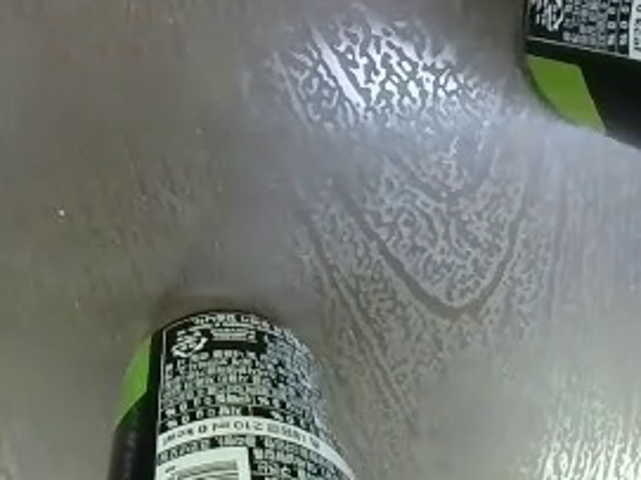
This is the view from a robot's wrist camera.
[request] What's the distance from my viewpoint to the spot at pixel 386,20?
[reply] 0.193 m.
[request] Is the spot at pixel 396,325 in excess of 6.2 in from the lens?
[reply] Yes.
